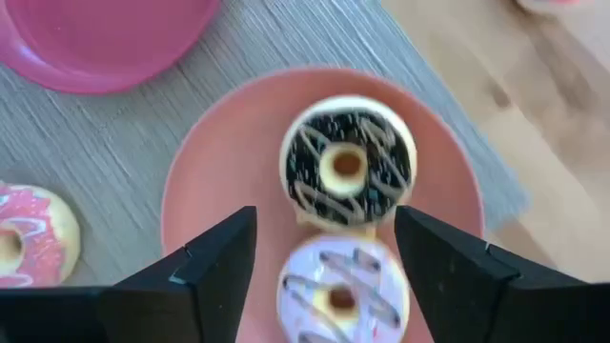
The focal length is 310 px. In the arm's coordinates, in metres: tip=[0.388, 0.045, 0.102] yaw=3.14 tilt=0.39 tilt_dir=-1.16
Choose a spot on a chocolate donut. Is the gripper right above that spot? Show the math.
Chocolate donut: pixel (348, 171)
Going straight down, the gripper lands at: (342, 203)
Gap right in the image: about 0.003 m
Gap up in the image: about 0.018 m
Image right, in the arm's axes = (cos(yaw), sin(yaw)) = (cos(3.14), sin(3.14)) = (-1.000, 0.002)
Image up, in the arm's axes = (-sin(yaw), cos(yaw)) = (-0.002, -1.000)
Move = gap right * image right + gap up * image up = 0.003 * (-1.000, 0.002) + 0.018 * (-0.002, -1.000) = (-0.003, -0.018) m
Goal = tip + move = (0.388, 0.045) + (-0.003, -0.018) = (0.385, 0.027) m
Distance to move = sqrt((-0.003)^2 + (-0.018)^2) = 0.018 m
Lined up (within 0.02 m)? 0.018 < 0.02, so yes
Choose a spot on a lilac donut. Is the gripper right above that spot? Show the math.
Lilac donut: pixel (342, 295)
Going straight down, the gripper lands at: (342, 203)
Gap right in the image: about 0.000 m
Gap up in the image: about -0.054 m
Image right, in the arm's axes = (cos(yaw), sin(yaw)) = (cos(3.14), sin(3.14)) = (-1.000, 0.002)
Image up, in the arm's axes = (-sin(yaw), cos(yaw)) = (-0.002, -1.000)
Move = gap right * image right + gap up * image up = 0.000 * (-1.000, 0.002) + (-0.054) * (-0.002, -1.000) = (0.000, 0.054) m
Goal = tip + move = (0.388, 0.045) + (0.000, 0.054) = (0.388, 0.099) m
Distance to move = sqrt(0.000^2 + 0.054^2) = 0.054 m
Lined up (within 0.02 m)? 0.054 >= 0.02, so no
